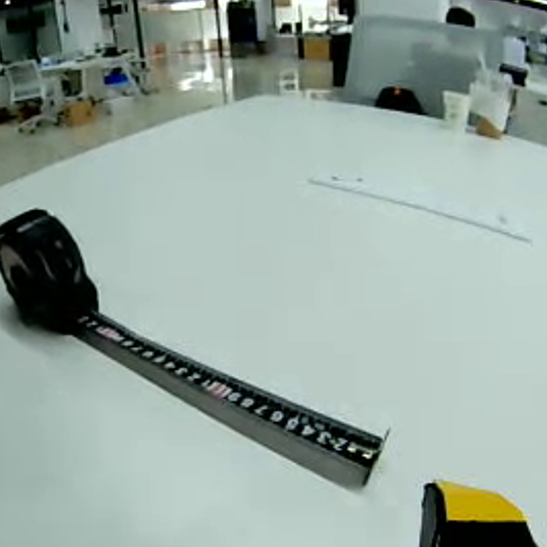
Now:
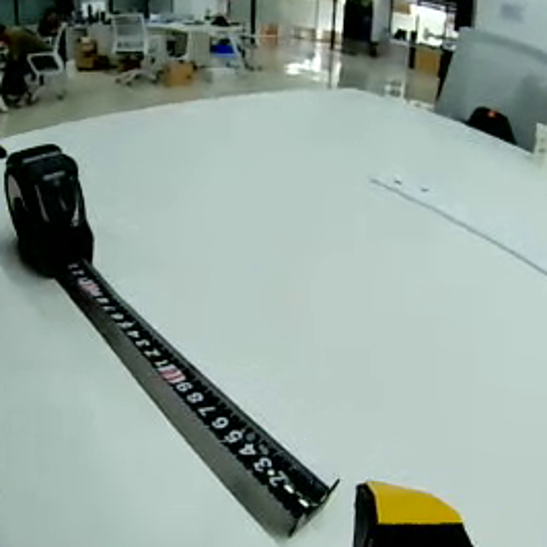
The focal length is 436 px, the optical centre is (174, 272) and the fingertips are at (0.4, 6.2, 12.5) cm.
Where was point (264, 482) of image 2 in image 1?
[331, 450]
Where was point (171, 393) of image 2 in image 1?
[227, 406]
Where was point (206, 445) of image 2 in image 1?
[273, 438]
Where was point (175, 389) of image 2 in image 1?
[228, 401]
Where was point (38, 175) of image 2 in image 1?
[37, 241]
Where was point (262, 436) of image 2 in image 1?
[314, 417]
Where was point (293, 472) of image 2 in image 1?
[350, 436]
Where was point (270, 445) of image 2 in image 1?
[323, 421]
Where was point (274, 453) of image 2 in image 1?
[329, 426]
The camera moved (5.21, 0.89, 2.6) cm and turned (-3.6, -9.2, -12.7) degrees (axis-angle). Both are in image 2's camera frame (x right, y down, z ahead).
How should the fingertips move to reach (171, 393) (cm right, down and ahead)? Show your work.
Match in image 1: (227, 406)
Lens distortion: small
Without the rotation = (227, 406) rotated by (3.6, 9.2, 12.7) degrees = (269, 396)
Parallax in x = 269 - 171 = 98 px
Pixels from centre = 269 - 174 = 95 px
Depth = (focal length * move right - pixels from centre * move ahead) / parallax = (436 * 5.21 - 95 * 2.6) / 98 = (2271.56 - 247) / 98 = 2024.56 / 98 = 20.7 cm
Right of the camera: about -0.1 cm
Down from the camera: about 5.9 cm
From the fingertips = (right, down, depth) - fingertips = (-0.1, 5.9, 20.7) - (0.4, 6.2, 12.5) = (-0.5, -0.3, 8.2) cm
Between the fingers? no
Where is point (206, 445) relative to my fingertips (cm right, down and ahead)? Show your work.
Match in image 1: (273, 438)
Lens distortion: noticeable, but triangulation still works here
Without the rotation = (273, 438) rotated by (3.6, 9.2, 12.7) degrees = (308, 440)
Parallax in x = 308 - 206 = 102 px
Pixels from centre = 308 - 174 = 134 px
Depth = (focal length * move right - pixels from centre * move ahead) / parallax = (436 * 5.21 - 134 * 2.6) / 102 = (2271.56 - 348.4) / 102 = 1923.16 / 102 = 18.9 cm
Right of the camera: about 1.5 cm
Down from the camera: about 7.9 cm
From the fingertips = (right, down, depth) - fingertips = (1.5, 7.9, 18.9) - (0.4, 6.2, 12.5) = (1.1, 1.7, 6.4) cm
Between the fingers? no
